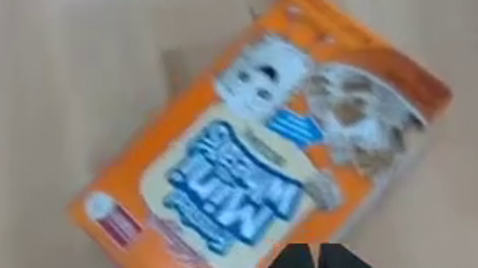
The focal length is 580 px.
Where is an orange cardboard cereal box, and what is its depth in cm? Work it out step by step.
Pixel: (260, 165)
Edge pixels: (192, 85), (339, 233)
Size in pixels = √((339 - 192)² + (233 - 85)²) = 209 px
True size ≈ 7.2 cm
Distance from the camera = focal length × true size / size in pixels = 580 × 7.2 / 209 = 20.0 cm
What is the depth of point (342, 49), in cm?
20.1
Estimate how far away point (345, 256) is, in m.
0.097
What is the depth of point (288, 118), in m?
0.194
